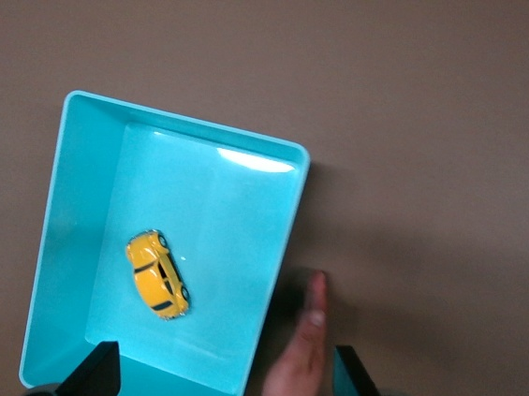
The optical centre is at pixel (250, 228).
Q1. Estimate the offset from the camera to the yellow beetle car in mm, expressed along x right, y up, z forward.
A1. (-107, -53, 419)

